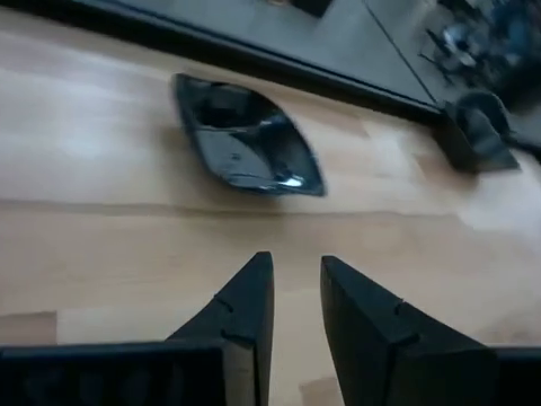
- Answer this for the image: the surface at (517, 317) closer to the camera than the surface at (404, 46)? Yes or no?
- Yes.
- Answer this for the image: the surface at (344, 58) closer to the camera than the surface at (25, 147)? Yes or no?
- No.
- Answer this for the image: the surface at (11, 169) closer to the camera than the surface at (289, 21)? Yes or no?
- Yes.
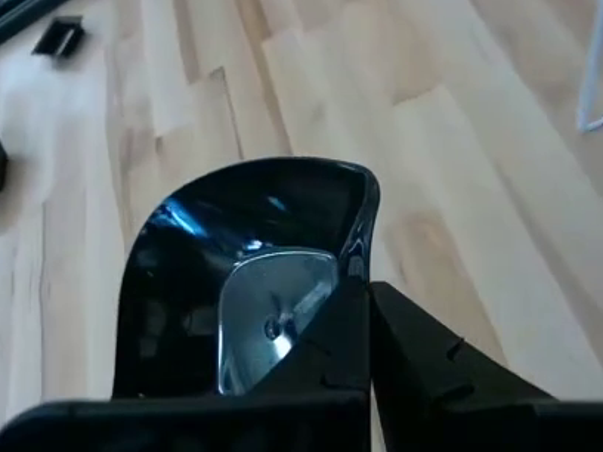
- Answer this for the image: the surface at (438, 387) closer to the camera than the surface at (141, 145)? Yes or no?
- Yes.
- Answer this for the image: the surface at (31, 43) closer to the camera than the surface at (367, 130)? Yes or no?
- No.
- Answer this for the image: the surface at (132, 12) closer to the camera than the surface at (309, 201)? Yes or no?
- No.
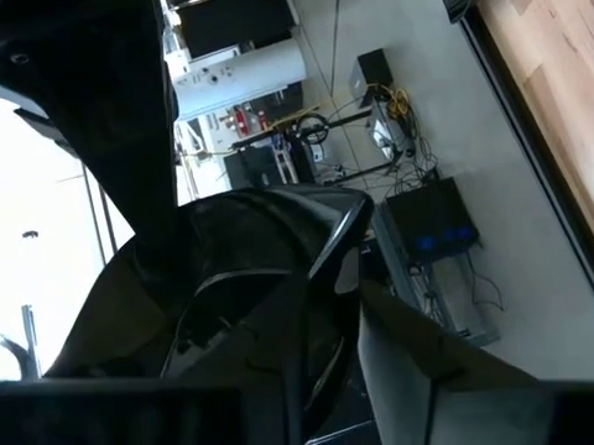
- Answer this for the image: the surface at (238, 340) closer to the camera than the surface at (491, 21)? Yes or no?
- Yes.
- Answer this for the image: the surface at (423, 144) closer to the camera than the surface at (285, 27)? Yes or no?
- Yes.
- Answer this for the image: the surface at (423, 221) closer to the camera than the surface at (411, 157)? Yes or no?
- Yes.
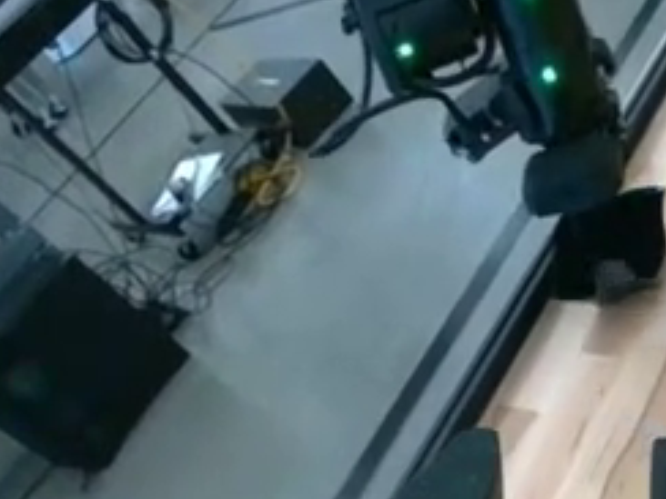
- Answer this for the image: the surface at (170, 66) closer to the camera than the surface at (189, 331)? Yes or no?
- No.
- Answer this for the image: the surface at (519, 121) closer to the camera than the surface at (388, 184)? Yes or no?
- Yes.
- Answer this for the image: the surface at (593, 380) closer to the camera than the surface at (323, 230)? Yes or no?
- Yes.
